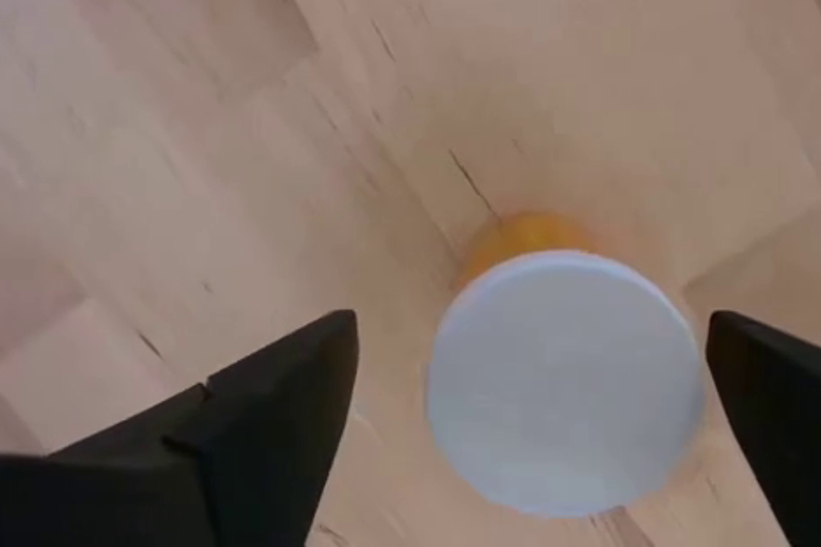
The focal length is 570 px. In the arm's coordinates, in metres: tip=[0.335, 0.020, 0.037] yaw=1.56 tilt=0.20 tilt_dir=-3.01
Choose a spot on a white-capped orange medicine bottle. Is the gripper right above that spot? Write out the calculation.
White-capped orange medicine bottle: pixel (565, 375)
Going straight down, the gripper lands at: (542, 331)
Gap right in the image ≈ 0.002 m
Gap up in the image ≈ 0.000 m
Image right, in the arm's axes = (cos(yaw), sin(yaw)) = (cos(1.56), sin(1.56)) = (0.011, 1.000)
Image up, in the arm's axes = (-sin(yaw), cos(yaw)) = (-1.000, 0.011)
Move = gap right × image right + gap up × image up = 0.002 × (0.011, 1.000) + 0.000 × (-1.000, 0.011) = (0.000, 0.002) m
Target = tip + move = (0.335, 0.020) + (0.000, 0.002) = (0.335, 0.022) m
Length of the move = √(0.000² + 0.002²) = 0.002 m
Lined up (within 0.02 m)? 0.002 < 0.02, so yes
